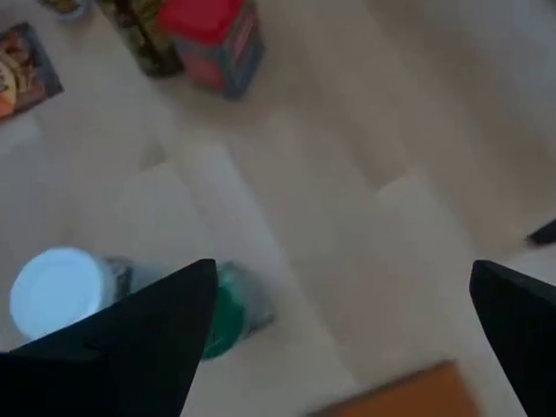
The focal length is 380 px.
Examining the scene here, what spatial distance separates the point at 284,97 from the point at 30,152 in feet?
0.712

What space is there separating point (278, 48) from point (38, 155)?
0.223 meters

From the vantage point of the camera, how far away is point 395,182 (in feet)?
0.990

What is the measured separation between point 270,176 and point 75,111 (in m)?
0.178

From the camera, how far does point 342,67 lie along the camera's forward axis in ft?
1.080

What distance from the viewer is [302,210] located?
0.301m

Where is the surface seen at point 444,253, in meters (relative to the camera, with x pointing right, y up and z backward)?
(0.130, -0.035, -0.285)

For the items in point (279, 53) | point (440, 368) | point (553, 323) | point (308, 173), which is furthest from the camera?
point (279, 53)

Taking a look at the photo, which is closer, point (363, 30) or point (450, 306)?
point (450, 306)

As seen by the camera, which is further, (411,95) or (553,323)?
(411,95)

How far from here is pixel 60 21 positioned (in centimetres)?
35.8

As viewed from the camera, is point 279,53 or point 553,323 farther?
point 279,53

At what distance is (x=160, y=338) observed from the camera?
0.248ft

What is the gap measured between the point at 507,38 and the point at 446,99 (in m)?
0.088

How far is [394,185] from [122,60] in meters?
0.262

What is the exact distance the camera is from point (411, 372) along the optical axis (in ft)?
0.874

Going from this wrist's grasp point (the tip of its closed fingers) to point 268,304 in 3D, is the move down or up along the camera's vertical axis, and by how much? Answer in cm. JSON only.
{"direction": "down", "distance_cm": 5.3}

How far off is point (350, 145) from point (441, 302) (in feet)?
0.474

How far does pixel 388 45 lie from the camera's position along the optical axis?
1.089ft

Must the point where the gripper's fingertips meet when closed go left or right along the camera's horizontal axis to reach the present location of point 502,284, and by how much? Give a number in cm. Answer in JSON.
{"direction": "right", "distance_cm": 3.5}

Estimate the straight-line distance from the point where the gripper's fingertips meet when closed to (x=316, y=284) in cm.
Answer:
18.4

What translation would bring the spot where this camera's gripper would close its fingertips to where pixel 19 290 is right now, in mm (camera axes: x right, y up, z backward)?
(-144, -21, -83)

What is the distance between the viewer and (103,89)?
0.339m

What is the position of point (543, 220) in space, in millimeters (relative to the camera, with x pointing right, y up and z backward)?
(214, -10, -285)

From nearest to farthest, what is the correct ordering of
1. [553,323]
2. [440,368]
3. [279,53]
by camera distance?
[553,323] → [440,368] → [279,53]

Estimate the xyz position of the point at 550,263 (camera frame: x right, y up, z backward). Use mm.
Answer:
(214, -43, -277)

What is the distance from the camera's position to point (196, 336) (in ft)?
0.303
